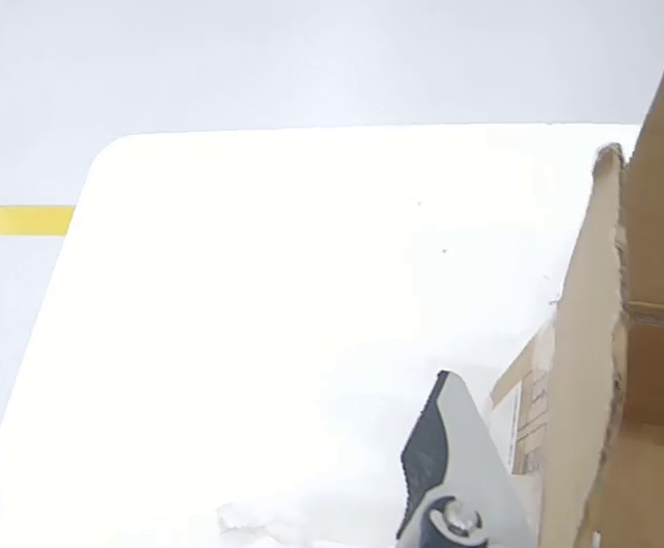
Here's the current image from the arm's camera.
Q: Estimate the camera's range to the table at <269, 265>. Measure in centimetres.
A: 48.0 cm from the camera.
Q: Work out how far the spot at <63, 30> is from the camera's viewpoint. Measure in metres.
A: Its depth is about 1.662 m.
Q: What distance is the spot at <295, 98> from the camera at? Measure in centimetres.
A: It's about 143.4 cm away.
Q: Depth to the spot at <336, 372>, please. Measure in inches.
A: Its depth is about 16.9 in.
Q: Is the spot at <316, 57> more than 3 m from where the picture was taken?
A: nope
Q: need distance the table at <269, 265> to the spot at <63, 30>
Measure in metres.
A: They're about 1.695 m apart.
